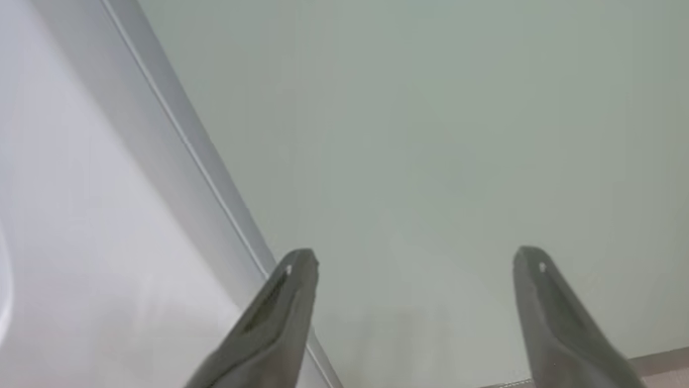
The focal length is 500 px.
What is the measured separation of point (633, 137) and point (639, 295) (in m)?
0.16

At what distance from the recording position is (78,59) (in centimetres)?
24.1

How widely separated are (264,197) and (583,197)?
0.652 feet

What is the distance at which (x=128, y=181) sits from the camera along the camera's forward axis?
0.28 metres

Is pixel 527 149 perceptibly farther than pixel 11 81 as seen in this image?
Yes

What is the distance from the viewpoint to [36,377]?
0.39m

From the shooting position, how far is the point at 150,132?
271 millimetres

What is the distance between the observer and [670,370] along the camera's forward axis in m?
0.48

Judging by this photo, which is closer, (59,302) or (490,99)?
(490,99)

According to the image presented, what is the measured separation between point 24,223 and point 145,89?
0.353ft

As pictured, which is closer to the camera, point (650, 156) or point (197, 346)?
point (650, 156)

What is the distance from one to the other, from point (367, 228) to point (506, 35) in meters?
0.14

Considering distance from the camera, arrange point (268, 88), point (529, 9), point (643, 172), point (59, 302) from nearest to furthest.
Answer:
point (529, 9) < point (268, 88) < point (643, 172) < point (59, 302)

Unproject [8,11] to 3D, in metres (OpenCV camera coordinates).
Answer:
(-0.136, -0.074, 0.222)

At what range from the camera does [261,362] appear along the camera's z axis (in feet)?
0.26

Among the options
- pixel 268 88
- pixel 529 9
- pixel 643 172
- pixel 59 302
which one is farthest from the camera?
pixel 59 302

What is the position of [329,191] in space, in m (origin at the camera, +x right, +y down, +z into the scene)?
(-0.008, -0.001, 0.298)

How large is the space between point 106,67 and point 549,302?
233mm

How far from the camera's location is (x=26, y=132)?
25.7cm

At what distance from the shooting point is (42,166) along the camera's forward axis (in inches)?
10.62

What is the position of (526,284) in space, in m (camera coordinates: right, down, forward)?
(0.036, 0.018, 0.094)

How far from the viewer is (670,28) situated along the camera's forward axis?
23.4 centimetres
